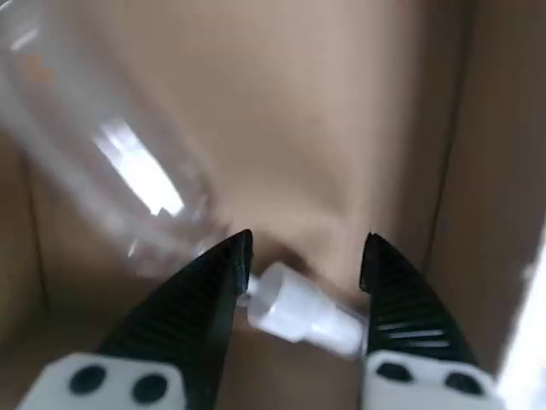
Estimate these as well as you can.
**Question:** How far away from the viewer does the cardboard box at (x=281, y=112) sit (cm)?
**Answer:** About 14.0 cm

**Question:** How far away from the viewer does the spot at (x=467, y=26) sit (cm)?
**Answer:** About 13.4 cm

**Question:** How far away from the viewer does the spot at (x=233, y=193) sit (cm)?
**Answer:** About 15.2 cm

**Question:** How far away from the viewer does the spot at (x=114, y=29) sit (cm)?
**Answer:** About 13.7 cm

